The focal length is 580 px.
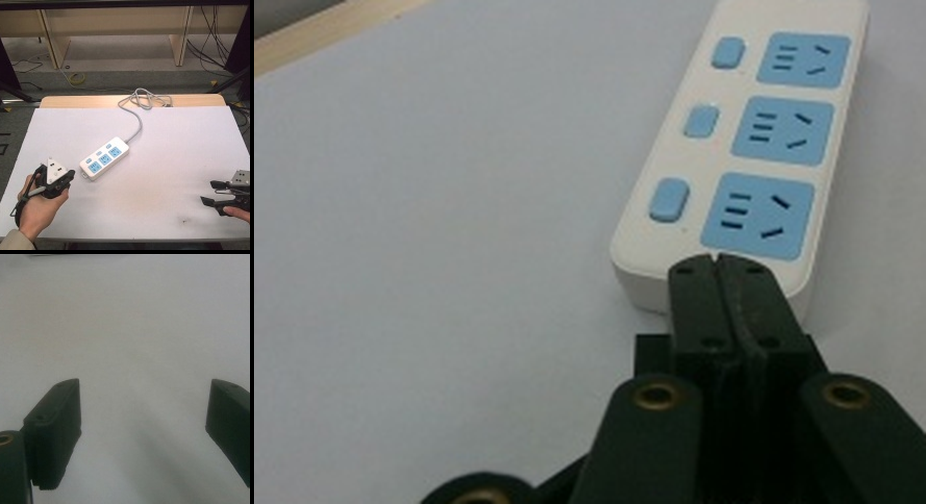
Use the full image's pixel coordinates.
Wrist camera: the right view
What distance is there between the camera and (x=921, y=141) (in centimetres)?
23.2

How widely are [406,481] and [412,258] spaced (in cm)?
9.9

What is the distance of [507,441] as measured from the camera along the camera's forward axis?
0.21 metres

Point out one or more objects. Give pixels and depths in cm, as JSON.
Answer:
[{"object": "power strip", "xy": [743, 144], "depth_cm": 21.6}]

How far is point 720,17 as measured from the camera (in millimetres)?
267

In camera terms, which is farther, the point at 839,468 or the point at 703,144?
the point at 703,144

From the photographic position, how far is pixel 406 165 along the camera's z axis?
308 millimetres

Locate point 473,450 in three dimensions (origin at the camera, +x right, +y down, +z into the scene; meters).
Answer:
(-0.040, 0.069, 0.208)

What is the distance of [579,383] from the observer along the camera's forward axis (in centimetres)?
21.1

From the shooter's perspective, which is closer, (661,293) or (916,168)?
(661,293)

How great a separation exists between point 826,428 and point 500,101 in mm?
285

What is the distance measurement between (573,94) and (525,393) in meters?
0.16

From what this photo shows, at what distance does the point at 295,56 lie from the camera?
445mm

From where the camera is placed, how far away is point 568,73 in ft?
1.05

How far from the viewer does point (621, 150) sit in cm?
27.5

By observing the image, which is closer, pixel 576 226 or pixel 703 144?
pixel 703 144

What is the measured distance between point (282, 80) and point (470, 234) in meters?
0.21

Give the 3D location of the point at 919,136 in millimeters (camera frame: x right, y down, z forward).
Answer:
(142, -50, 233)
